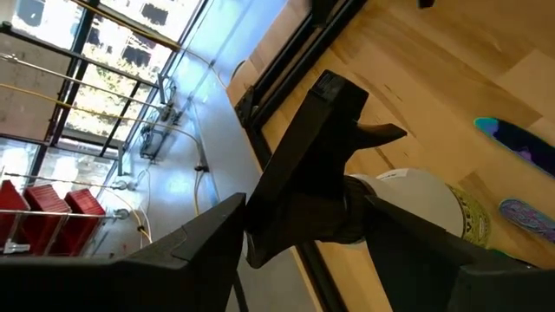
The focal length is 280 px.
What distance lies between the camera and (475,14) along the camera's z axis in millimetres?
295

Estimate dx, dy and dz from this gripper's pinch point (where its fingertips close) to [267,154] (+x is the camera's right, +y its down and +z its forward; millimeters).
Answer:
(-32, -26, 368)

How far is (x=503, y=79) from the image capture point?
0.870ft

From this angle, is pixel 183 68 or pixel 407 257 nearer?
pixel 407 257

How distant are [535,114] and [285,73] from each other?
1.093 feet

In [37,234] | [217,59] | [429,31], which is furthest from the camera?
[37,234]

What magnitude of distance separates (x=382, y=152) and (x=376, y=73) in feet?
0.36

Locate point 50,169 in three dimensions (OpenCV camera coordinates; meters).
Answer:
(-2.520, 0.117, 3.048)

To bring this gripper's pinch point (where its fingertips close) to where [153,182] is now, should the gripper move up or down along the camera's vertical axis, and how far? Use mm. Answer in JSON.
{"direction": "down", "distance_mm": 219}

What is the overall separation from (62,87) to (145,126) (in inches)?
32.05

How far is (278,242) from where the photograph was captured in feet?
0.35

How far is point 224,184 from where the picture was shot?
6.236 ft

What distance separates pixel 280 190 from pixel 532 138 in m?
0.26

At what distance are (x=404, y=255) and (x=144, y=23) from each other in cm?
317.6

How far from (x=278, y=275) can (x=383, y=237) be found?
1.39 meters

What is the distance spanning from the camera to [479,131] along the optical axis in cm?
27.1

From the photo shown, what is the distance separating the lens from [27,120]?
2671 millimetres

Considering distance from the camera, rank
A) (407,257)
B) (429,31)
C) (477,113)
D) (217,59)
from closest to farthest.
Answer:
(407,257) → (477,113) → (429,31) → (217,59)

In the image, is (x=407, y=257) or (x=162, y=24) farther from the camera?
(x=162, y=24)

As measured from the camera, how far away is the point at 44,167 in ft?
9.89

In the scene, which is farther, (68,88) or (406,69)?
(68,88)

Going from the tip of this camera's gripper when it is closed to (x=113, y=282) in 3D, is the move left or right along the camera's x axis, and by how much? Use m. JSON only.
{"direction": "left", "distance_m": 0.031}

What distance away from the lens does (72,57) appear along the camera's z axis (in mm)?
2468

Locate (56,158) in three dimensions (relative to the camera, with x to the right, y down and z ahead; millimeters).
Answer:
(-2468, -7, 3067)

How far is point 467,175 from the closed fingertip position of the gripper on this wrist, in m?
0.23

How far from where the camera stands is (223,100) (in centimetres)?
214.2

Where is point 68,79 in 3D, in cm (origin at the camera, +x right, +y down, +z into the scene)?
(-194.1, -72.8, 254.1)
